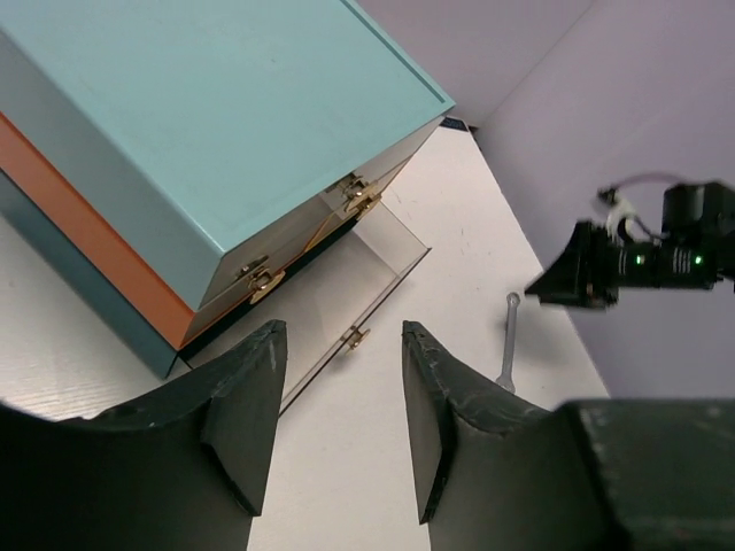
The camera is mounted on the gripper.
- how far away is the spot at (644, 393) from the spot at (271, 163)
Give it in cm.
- Estimated: 74.8 cm.
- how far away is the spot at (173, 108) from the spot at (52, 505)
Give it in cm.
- Estimated: 28.2 cm.
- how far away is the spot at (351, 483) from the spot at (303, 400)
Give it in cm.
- Estimated: 9.8 cm.
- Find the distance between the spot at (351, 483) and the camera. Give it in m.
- Maybe 0.460 m.
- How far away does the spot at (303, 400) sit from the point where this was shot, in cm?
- Around 47.9 cm.
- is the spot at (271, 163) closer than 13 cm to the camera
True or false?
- false
